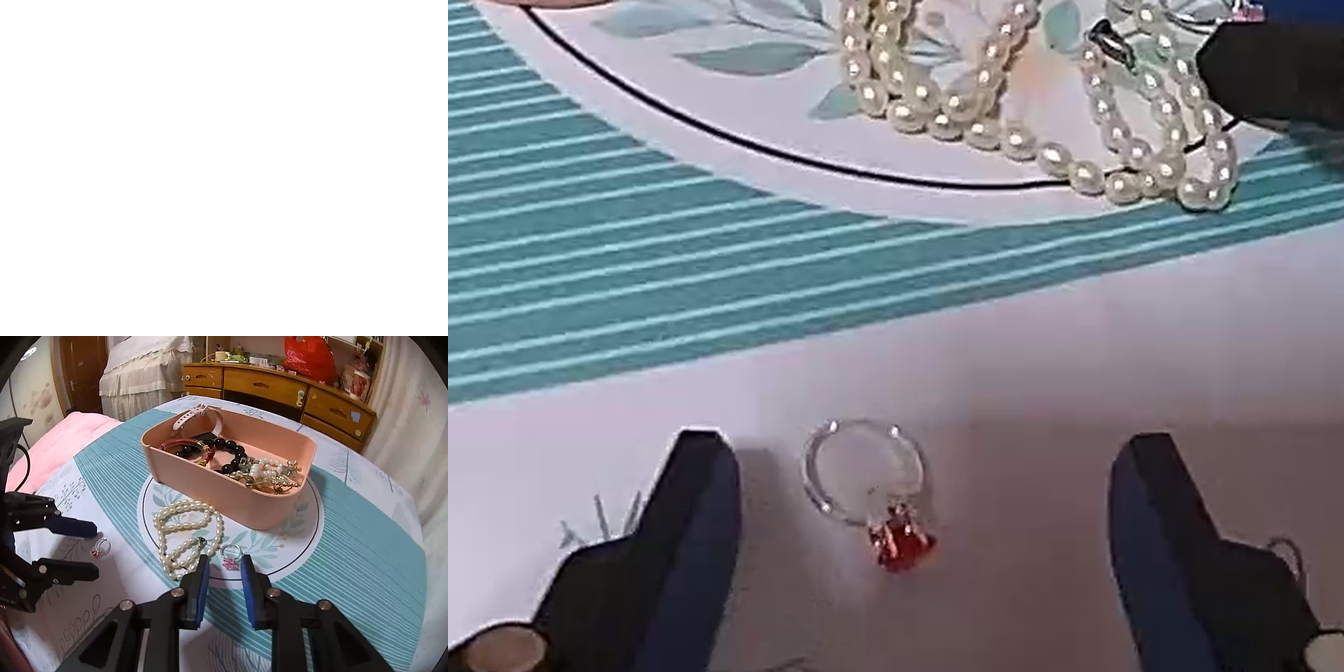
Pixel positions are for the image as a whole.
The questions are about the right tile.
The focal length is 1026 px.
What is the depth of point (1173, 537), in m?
0.09
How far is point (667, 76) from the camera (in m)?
0.17
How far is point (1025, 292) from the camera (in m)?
0.16
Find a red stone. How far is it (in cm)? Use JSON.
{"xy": [877, 492], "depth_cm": 13.4}
